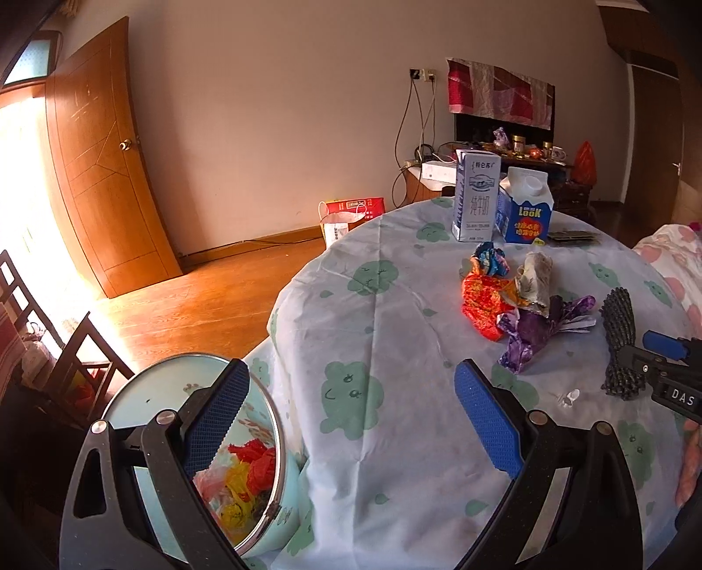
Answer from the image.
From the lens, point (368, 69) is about 1226 mm away.
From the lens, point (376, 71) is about 1236 mm away.
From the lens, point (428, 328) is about 247 mm away.
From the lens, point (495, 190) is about 324 mm away.
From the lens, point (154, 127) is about 1114 mm away.
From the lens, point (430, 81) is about 1300 mm away.
